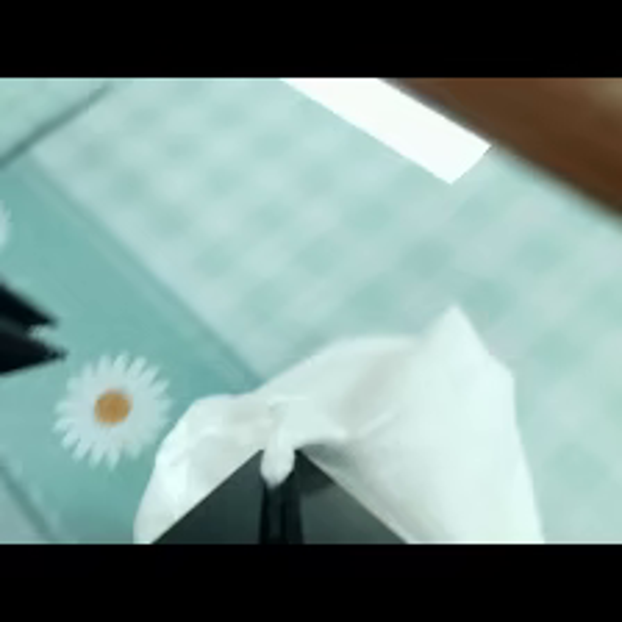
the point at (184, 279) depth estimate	26.7 in
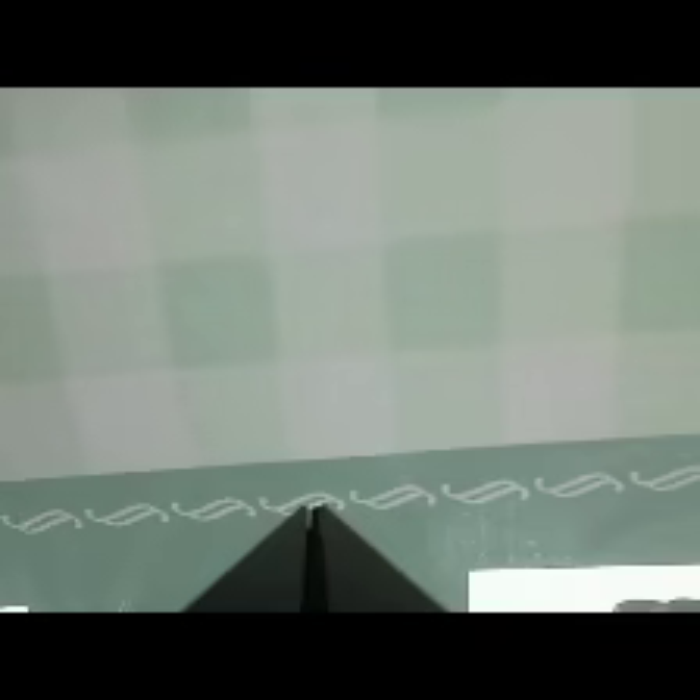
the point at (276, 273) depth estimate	10.3 in
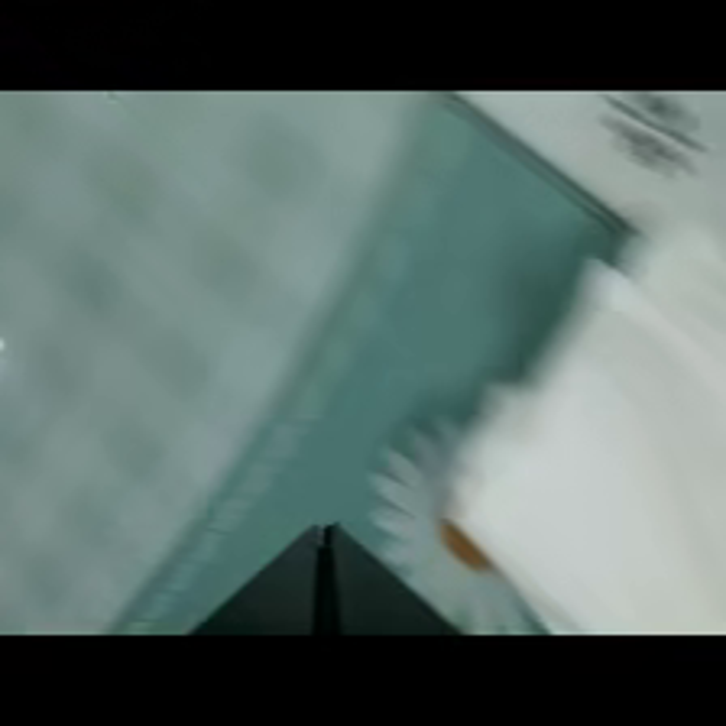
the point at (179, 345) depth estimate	19.4 in
